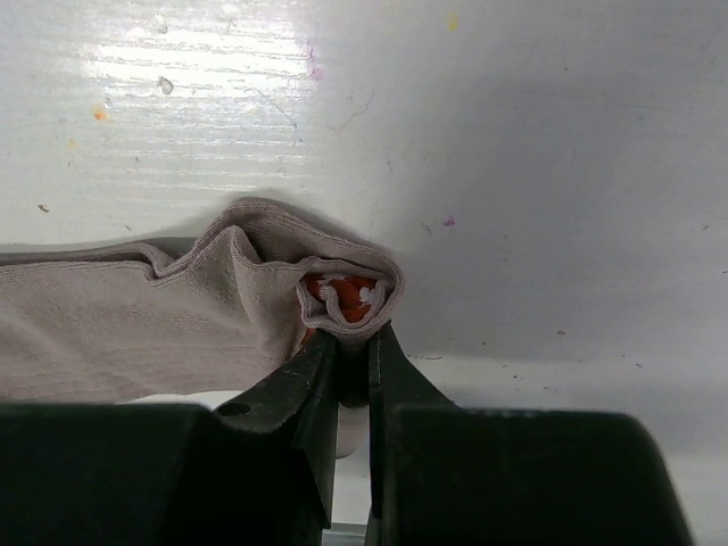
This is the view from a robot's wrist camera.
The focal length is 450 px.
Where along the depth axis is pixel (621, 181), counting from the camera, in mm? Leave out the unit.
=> 119
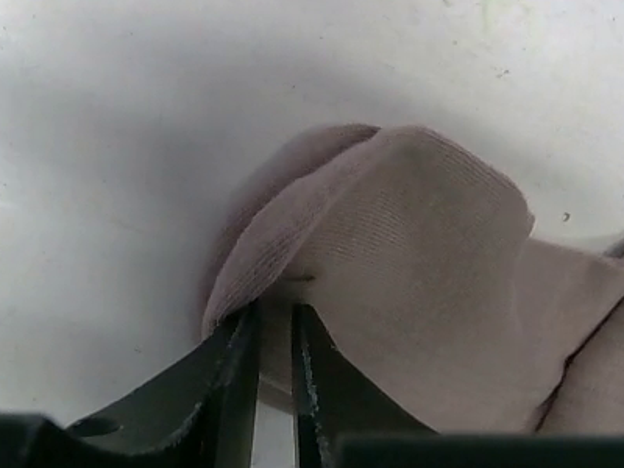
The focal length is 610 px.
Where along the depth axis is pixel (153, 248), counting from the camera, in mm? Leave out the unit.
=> 141
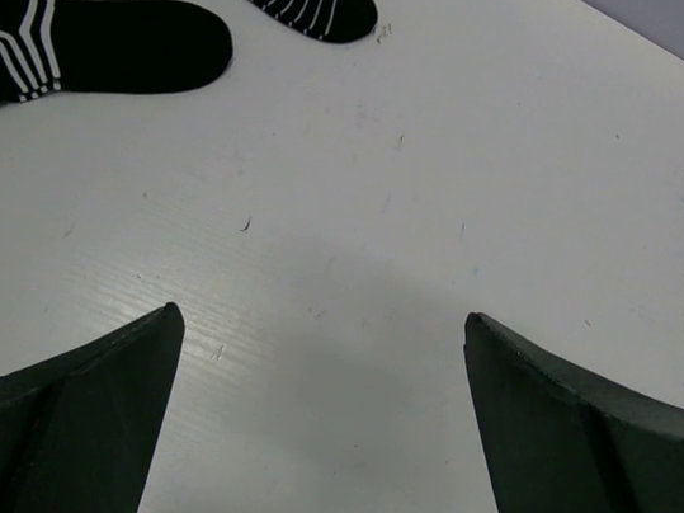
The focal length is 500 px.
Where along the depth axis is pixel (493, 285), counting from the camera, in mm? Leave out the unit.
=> 381
